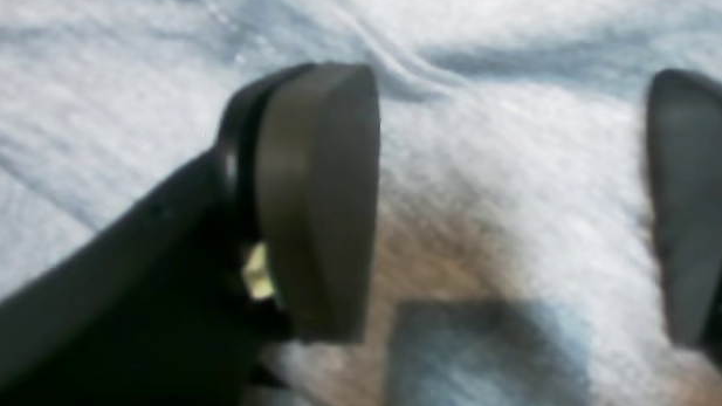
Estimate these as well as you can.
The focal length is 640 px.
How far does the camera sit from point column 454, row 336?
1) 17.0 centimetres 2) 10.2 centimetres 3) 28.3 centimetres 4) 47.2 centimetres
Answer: 2
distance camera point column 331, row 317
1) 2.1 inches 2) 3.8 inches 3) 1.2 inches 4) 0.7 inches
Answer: 2
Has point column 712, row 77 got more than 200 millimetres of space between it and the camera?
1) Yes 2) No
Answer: 2
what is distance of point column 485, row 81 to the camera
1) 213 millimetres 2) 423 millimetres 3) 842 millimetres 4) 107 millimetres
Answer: 4
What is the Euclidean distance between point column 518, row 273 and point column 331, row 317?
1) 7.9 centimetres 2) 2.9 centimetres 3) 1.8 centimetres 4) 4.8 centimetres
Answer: 2
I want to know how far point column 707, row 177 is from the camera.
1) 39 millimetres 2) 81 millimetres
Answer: 2
